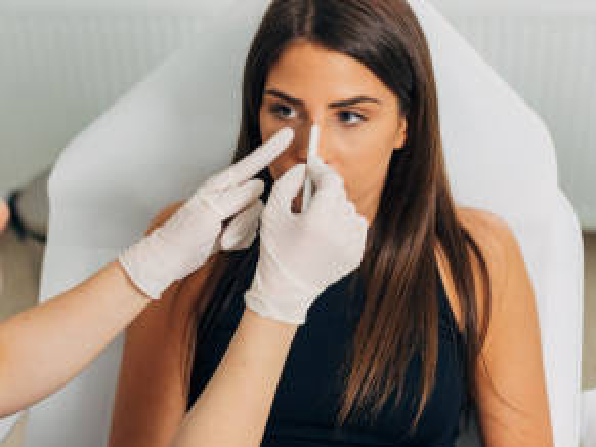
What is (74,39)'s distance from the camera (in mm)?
2142

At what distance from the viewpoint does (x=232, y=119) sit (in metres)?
1.37

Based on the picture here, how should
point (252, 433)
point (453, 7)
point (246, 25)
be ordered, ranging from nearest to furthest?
point (252, 433) → point (246, 25) → point (453, 7)

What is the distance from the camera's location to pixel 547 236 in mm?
1307

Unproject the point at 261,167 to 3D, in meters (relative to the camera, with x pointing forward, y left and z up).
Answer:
(1.05, 0.04, 0.07)

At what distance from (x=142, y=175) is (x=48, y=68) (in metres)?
0.94

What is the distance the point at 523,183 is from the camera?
131cm

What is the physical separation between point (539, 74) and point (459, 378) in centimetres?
111

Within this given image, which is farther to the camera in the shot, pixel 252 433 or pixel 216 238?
pixel 216 238

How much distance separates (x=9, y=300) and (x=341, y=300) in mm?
1418

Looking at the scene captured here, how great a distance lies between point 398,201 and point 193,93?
0.37 meters

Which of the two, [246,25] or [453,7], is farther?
[453,7]

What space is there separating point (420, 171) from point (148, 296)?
40 centimetres

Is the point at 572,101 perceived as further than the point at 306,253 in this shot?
Yes

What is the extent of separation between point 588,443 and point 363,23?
0.61 m

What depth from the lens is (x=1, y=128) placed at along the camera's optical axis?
233 centimetres

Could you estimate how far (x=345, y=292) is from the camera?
120cm

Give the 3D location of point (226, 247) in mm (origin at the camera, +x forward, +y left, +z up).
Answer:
(1140, 90, -29)

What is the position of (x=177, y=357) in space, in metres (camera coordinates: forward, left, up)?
(1.24, 0.16, -0.18)

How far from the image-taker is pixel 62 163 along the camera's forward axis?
1367mm

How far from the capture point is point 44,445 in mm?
1375

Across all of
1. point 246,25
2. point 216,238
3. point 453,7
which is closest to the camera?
point 216,238

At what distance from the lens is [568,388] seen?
48.9 inches
